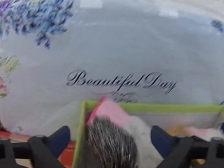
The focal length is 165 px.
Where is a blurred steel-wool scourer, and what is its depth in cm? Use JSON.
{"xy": [112, 148], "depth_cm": 19.0}
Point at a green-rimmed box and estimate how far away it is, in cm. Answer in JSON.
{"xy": [168, 108], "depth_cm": 26.7}
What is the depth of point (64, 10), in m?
0.19
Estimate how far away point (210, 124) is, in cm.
28.9
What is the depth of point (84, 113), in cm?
23.9
